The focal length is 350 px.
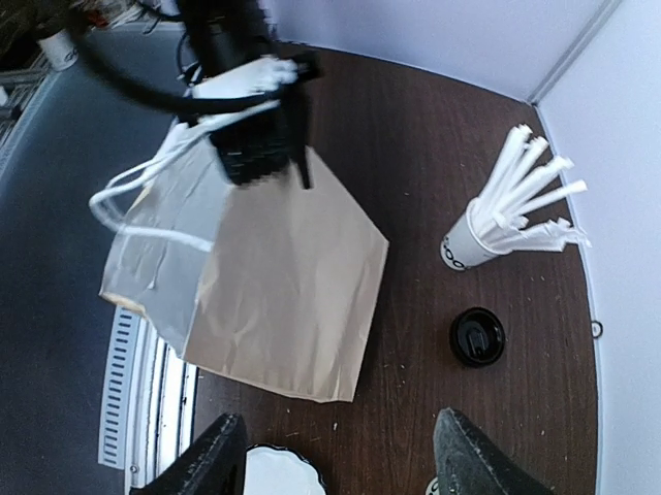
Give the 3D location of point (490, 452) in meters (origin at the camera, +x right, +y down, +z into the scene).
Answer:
(0.036, 0.048, 0.066)

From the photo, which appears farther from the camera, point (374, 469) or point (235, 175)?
point (374, 469)

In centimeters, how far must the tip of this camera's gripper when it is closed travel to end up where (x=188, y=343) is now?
10.9

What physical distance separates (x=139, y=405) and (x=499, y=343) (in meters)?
0.508

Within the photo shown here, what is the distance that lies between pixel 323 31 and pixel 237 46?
64.5cm

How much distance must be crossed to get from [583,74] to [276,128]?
891mm

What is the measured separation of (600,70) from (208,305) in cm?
91.2

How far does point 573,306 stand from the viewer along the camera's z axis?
1.865 ft

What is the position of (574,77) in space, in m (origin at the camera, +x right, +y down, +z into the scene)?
(0.605, -0.424, 0.672)

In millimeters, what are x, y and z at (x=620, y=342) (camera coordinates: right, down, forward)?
(560, 192, 512)

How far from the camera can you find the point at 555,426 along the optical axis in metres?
0.466

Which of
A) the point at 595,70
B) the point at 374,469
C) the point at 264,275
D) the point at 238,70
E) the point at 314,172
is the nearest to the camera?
the point at 238,70

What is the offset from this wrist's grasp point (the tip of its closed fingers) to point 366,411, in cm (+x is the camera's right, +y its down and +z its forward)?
(3.9, 16.8, 33.8)

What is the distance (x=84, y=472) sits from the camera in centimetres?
31.0

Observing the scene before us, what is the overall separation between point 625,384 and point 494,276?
0.366m

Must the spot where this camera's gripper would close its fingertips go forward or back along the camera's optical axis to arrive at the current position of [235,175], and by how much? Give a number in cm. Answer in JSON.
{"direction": "forward", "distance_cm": 6.2}

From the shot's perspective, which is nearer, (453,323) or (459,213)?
(453,323)

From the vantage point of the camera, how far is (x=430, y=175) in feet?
1.988

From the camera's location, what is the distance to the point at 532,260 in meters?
0.585

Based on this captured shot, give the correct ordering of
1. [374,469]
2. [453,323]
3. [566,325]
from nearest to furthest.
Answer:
[374,469] < [453,323] < [566,325]

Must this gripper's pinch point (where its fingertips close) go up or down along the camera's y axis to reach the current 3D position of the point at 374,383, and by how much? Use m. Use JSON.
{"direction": "down", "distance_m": 0.132}

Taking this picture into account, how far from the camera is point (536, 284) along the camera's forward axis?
1.860 ft

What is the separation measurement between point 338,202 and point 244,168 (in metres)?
0.192

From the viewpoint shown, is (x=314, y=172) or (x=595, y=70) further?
(x=595, y=70)

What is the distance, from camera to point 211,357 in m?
0.181

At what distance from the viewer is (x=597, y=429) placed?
477 mm

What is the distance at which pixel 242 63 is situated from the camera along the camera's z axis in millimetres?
195
